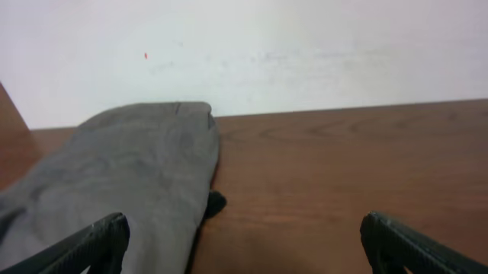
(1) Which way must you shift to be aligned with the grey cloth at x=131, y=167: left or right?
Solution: Left.
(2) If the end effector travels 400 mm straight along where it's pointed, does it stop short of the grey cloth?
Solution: No.
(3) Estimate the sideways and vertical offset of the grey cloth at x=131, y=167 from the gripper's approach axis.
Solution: 180 mm to the left; 142 mm down.
